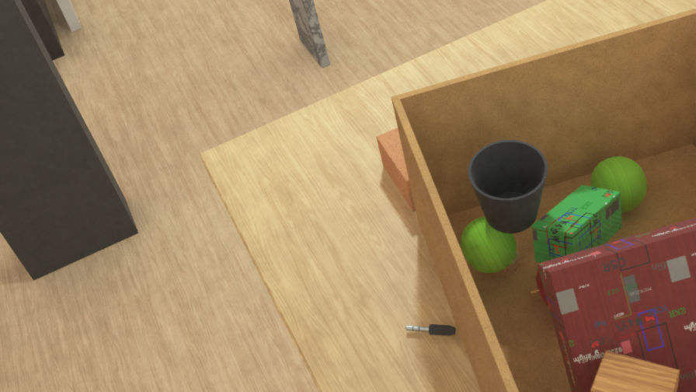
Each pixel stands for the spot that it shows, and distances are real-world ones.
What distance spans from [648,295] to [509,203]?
0.179 metres

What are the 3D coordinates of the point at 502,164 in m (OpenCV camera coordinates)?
(0.183, -0.037, 1.073)

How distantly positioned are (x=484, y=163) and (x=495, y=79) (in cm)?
11.2

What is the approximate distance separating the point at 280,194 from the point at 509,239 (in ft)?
1.301

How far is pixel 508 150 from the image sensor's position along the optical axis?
1058 millimetres

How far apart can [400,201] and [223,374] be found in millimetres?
1072

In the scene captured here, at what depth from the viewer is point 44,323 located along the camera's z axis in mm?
2431

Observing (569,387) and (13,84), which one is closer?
(569,387)

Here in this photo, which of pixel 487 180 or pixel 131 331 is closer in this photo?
pixel 487 180

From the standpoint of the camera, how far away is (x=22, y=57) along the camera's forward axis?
2152mm

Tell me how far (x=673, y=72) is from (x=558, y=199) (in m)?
0.218

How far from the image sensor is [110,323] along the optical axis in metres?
2.384

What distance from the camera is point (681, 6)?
146.4 centimetres

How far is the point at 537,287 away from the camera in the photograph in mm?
1073

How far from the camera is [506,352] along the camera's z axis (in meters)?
1.063

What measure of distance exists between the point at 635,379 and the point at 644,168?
43.7cm

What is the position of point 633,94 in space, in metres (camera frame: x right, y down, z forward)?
(0.366, -0.130, 1.158)

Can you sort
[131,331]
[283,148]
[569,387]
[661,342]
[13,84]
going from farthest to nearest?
[131,331] → [13,84] → [283,148] → [569,387] → [661,342]

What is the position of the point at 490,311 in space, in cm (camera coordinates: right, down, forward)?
(17.5, 14.2, 111.0)

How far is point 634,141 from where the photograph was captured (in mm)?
1214

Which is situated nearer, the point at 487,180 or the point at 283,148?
the point at 487,180

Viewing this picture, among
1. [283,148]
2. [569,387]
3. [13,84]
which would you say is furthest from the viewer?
[13,84]

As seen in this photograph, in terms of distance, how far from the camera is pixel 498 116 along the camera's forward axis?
113.8 cm
